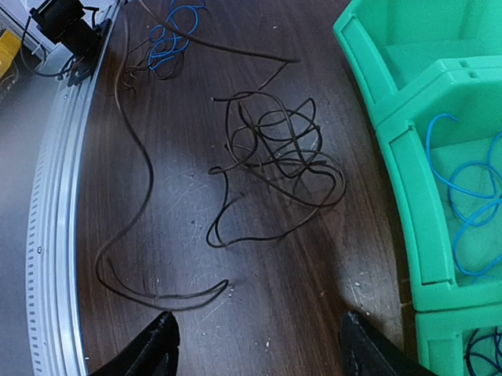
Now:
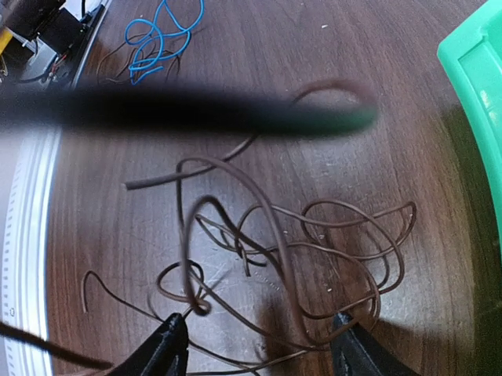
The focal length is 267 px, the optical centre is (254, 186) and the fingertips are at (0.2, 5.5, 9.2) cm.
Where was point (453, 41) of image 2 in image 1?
[339, 21]
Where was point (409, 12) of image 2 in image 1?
[328, 11]
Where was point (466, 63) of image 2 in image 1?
[344, 32]
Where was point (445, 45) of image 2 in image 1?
[335, 25]
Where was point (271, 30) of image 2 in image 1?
[242, 32]
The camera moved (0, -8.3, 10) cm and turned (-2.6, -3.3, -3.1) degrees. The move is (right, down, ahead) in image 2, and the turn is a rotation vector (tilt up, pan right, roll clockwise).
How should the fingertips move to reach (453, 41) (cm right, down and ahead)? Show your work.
Match in image 1: (339, 21)
Lens distortion: too large to triangulate
Depth by eye ≈ 9.1 cm
Right of the camera ≈ 9.8 cm
Down from the camera ≈ -7.1 cm
From the fingertips = (right, down, depth) - fingertips = (9.8, -7.1, 9.1) - (0.2, 5.5, 9.2) = (9.6, -12.6, -0.1) cm
Between the fingers? no
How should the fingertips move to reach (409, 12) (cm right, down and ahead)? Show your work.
Match in image 1: (328, 11)
Lens distortion: too large to triangulate
Depth by eye ≈ 14.6 cm
Right of the camera ≈ 11.6 cm
Down from the camera ≈ -13.0 cm
From the fingertips = (right, down, depth) - fingertips = (11.6, -13.0, 14.6) - (0.2, 5.5, 9.2) = (11.4, -18.5, 5.4) cm
Between the fingers? no
